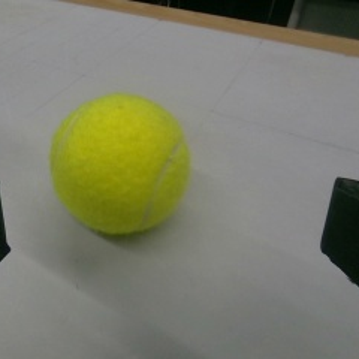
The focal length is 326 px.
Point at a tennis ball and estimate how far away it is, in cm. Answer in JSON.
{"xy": [118, 163], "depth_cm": 12.9}
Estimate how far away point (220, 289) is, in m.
0.149
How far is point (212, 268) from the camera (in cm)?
15.7
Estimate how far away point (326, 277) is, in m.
0.153
